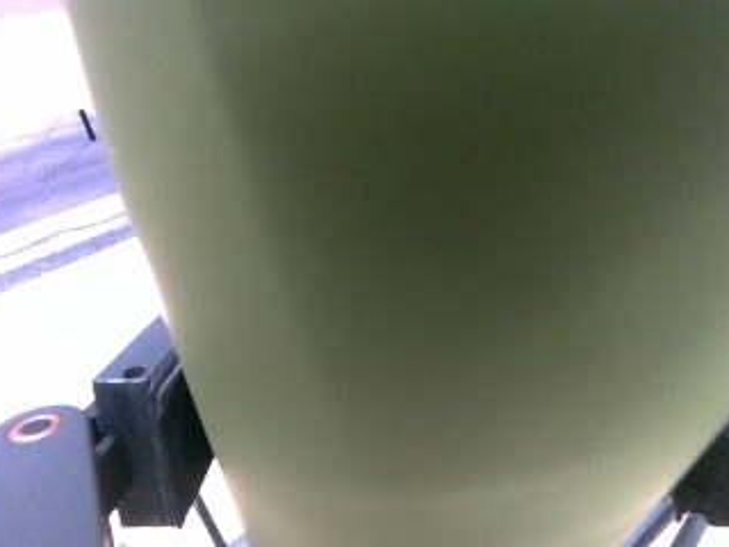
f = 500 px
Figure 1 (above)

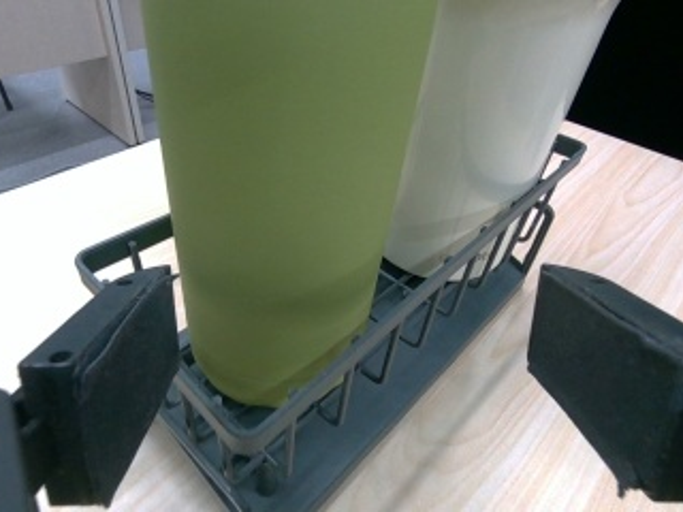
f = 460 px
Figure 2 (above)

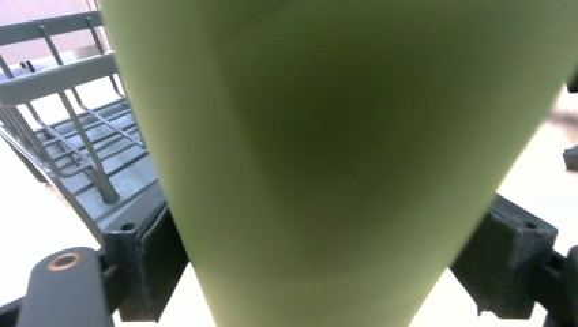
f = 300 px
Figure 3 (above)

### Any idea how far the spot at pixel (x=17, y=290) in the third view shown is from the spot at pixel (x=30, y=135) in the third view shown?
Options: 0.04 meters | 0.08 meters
0.08 meters

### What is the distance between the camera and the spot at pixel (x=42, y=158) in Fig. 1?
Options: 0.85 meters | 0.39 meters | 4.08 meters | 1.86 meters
1.86 meters

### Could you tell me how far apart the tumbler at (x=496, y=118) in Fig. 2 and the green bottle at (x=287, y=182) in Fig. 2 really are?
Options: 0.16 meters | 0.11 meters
0.11 meters

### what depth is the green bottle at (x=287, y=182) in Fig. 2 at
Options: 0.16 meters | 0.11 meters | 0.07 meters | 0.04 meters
0.11 meters

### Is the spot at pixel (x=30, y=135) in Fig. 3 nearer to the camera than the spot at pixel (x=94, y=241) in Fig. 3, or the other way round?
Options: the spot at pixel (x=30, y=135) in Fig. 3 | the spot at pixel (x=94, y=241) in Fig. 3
the spot at pixel (x=30, y=135) in Fig. 3

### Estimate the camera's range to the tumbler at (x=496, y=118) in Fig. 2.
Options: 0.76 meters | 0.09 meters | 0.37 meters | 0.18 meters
0.18 meters

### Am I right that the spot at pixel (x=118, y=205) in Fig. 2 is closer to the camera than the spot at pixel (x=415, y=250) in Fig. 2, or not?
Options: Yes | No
No

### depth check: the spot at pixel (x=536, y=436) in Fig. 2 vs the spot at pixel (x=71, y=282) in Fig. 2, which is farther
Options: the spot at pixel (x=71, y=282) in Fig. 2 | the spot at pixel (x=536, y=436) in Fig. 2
the spot at pixel (x=71, y=282) in Fig. 2

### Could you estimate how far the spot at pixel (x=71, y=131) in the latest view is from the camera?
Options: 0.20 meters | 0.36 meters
0.20 meters

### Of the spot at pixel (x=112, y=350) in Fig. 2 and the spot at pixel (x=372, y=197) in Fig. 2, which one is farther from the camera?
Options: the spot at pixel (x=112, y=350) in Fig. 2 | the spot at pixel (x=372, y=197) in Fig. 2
the spot at pixel (x=372, y=197) in Fig. 2

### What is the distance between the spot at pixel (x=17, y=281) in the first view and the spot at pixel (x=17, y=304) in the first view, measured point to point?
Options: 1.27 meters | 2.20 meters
1.27 meters

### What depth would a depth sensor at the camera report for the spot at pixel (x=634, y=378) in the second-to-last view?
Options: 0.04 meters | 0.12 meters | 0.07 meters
0.07 meters

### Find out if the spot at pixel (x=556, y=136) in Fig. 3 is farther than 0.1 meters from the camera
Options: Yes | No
Yes

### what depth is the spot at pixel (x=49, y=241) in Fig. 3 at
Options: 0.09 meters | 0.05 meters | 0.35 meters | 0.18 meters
0.18 meters

